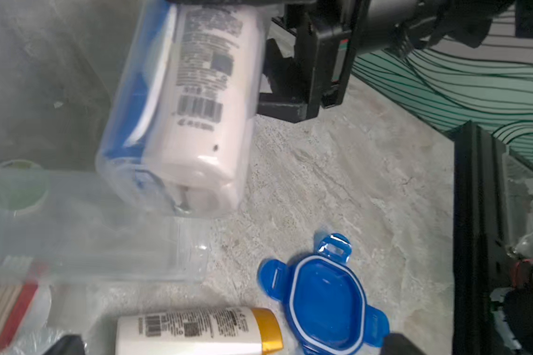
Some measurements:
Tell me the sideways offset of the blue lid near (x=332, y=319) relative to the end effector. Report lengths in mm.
93mm to the right
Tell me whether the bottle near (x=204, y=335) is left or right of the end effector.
left
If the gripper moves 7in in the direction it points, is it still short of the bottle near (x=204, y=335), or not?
no
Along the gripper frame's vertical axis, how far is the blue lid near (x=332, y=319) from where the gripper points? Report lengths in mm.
159mm down
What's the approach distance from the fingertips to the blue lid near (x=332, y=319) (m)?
0.135m
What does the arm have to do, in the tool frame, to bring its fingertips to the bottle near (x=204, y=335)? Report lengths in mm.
19mm to the left, 116mm down and 89mm forward
